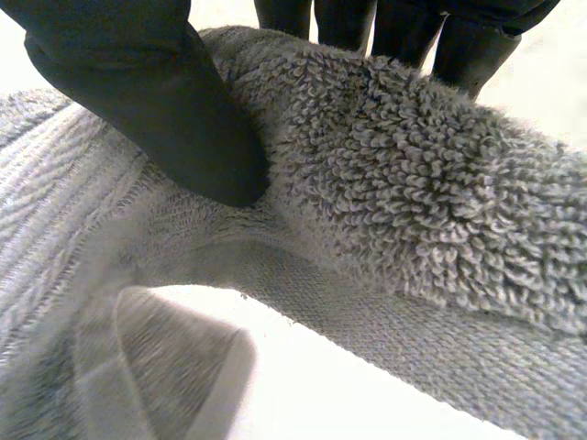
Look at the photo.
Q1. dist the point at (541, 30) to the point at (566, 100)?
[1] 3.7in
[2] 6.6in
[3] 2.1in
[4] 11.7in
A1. 1

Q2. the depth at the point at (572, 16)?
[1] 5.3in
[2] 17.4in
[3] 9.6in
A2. 2

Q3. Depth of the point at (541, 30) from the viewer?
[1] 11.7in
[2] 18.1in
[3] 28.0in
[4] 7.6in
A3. 2

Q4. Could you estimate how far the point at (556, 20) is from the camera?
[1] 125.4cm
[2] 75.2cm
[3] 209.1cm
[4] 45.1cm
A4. 4

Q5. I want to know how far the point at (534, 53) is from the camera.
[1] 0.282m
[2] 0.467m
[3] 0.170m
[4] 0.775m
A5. 2

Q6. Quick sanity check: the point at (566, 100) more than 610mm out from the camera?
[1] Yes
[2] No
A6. 2

